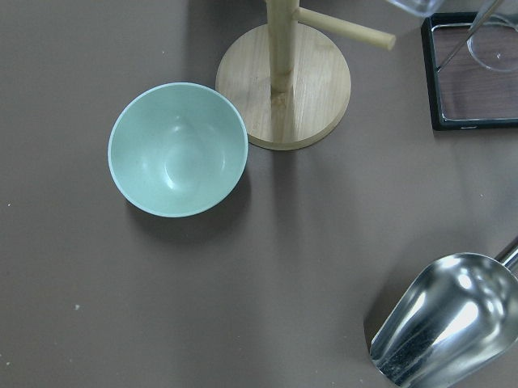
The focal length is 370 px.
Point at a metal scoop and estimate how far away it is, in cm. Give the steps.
Position in the image: (454, 321)
Endpoints: (425, 268), (484, 364)
Apparent span = √((484 - 425)² + (364 - 268)²) = 113 px
Actual span ≈ 10.0 cm
Depth = focal length · actual span / apparent span = 370 · 10.0 / 113 = 32.7 cm
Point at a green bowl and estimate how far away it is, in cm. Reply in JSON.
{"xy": [179, 143], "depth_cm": 40.7}
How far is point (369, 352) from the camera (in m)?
0.369
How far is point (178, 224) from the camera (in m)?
0.402
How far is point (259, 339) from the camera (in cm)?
37.5
